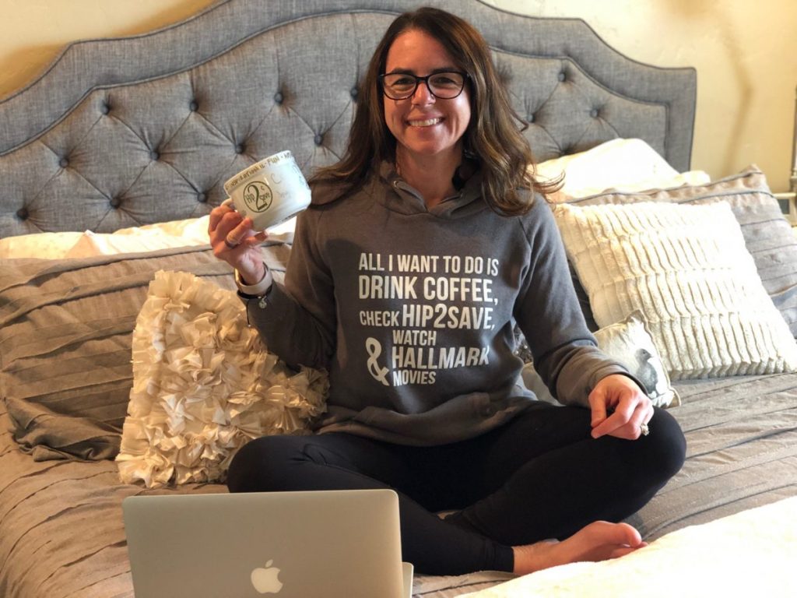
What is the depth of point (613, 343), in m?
1.676
